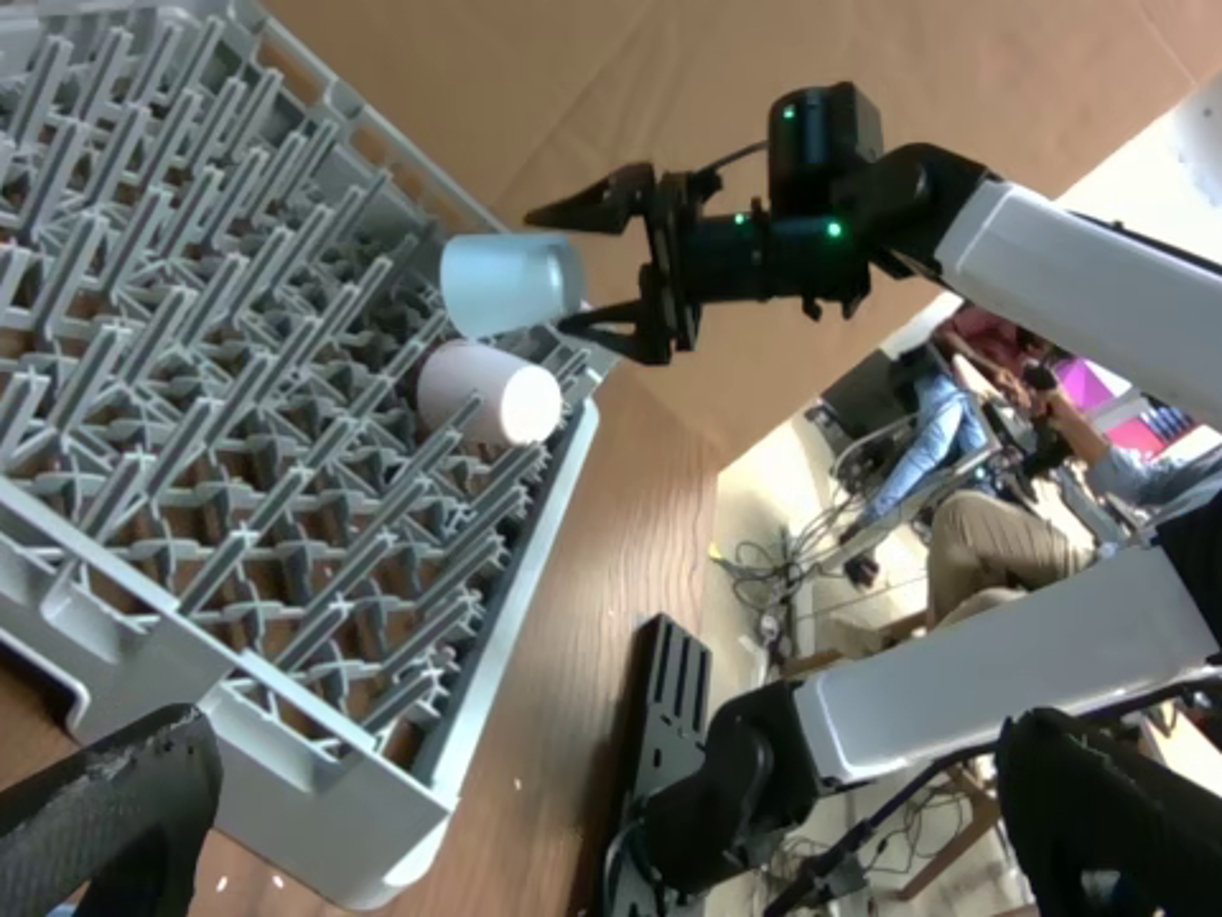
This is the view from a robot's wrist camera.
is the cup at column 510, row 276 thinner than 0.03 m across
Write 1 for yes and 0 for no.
0

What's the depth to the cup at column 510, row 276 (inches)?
I'd estimate 22.0 in.

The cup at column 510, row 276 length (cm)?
Around 9.8 cm long.

